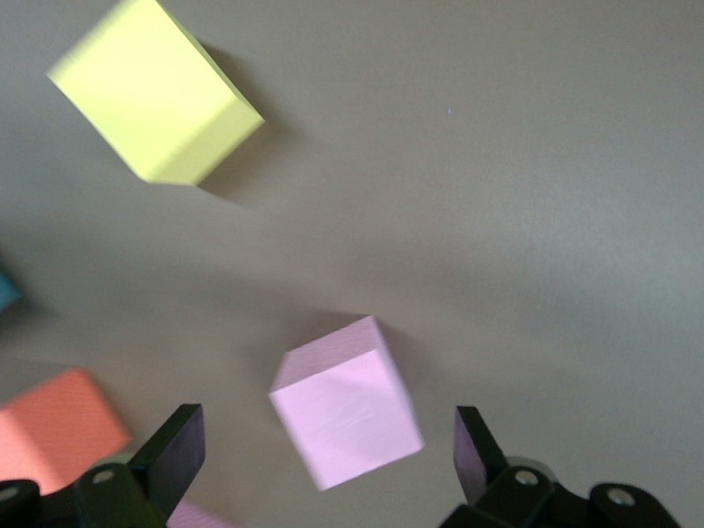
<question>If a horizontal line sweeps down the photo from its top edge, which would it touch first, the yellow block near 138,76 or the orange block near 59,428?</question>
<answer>The yellow block.</answer>
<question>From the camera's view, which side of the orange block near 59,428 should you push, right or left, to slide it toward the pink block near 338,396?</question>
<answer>Left.</answer>
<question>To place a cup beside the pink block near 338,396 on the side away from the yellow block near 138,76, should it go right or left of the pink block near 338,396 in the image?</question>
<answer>Right.</answer>
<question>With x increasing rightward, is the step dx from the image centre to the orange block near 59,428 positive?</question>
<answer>No.</answer>
